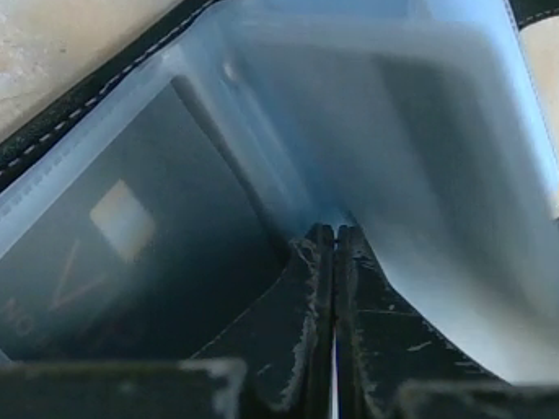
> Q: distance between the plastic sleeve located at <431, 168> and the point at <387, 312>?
0.025 m
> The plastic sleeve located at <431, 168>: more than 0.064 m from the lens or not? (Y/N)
Y
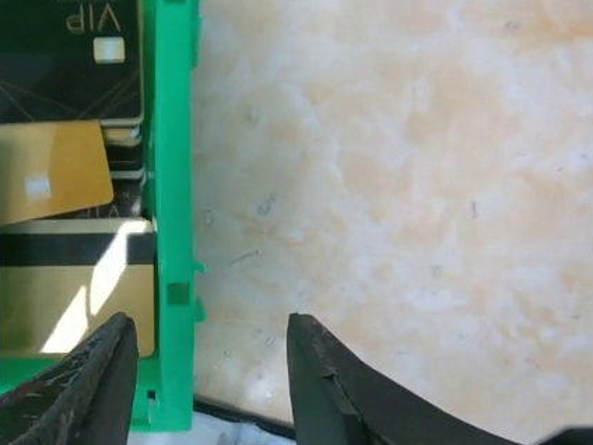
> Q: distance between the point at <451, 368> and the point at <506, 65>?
0.136 m
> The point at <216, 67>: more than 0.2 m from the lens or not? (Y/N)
Y
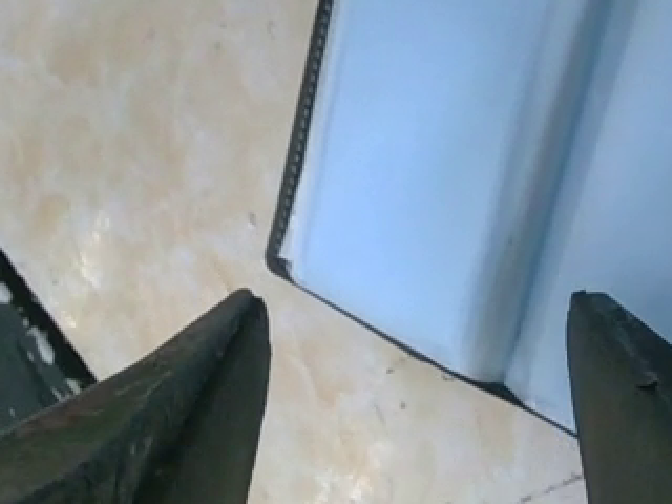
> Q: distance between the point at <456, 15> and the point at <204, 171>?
0.102 m
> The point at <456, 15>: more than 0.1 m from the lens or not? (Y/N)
Y
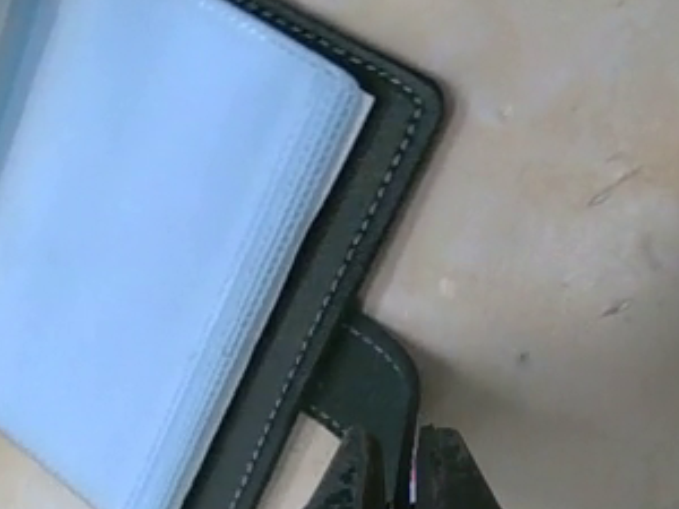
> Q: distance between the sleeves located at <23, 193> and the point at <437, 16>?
0.085 m
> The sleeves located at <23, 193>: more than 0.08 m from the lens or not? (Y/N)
Y
